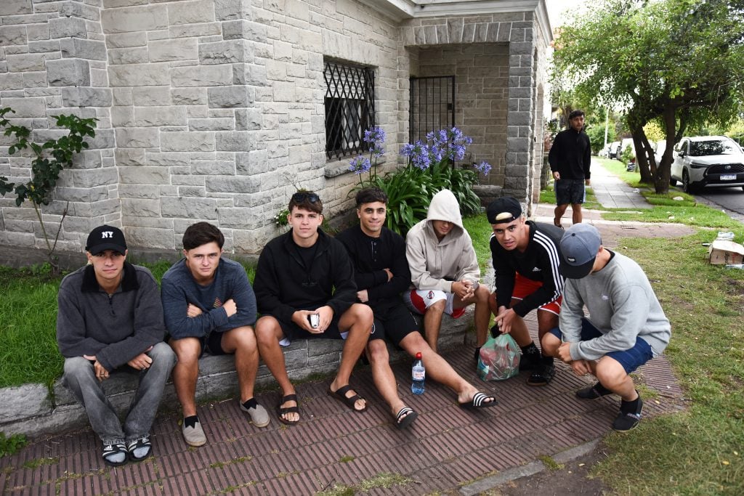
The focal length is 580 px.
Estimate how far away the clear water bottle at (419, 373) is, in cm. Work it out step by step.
Opposite edges: (419, 352), (417, 395)
True size ≈ 29.6 cm
Apparent size = sqrt((419 - 417)^2 + (395 - 352)^2) = 43 px
Distance = focal length * true size / apparent size = 580 * 29.6 / 43 = 399.3 cm
